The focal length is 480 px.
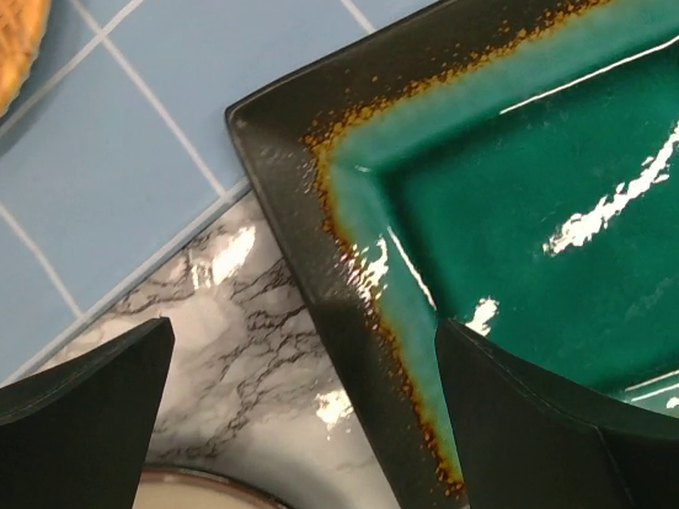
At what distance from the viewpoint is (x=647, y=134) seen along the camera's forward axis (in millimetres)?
180

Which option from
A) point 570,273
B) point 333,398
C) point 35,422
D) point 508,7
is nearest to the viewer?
point 35,422

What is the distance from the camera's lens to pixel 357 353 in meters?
0.186

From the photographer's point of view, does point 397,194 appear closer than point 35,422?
No

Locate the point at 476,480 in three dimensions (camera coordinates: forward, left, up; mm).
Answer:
(113, -33, -54)

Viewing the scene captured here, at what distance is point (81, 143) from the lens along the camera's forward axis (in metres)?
0.196

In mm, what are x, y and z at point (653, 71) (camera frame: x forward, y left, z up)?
(177, -113, 65)

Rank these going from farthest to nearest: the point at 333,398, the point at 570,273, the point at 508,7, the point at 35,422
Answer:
1. the point at 333,398
2. the point at 570,273
3. the point at 508,7
4. the point at 35,422

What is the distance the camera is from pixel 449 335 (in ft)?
0.449

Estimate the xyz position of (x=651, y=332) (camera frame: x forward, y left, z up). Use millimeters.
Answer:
(191, -123, -31)

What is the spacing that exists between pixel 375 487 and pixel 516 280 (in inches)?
4.43

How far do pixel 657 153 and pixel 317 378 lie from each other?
159 mm

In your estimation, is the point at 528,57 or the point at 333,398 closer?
the point at 528,57

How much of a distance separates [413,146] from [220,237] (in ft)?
0.285

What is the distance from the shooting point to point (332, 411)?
0.694ft

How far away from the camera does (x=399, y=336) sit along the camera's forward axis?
0.189 meters

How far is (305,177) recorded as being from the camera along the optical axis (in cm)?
18.0

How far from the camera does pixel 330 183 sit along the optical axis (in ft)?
0.598

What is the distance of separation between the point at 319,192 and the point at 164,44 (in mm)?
86

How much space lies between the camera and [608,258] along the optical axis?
7.38 inches

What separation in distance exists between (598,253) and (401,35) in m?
0.110

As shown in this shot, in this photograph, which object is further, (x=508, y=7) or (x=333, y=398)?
(x=333, y=398)
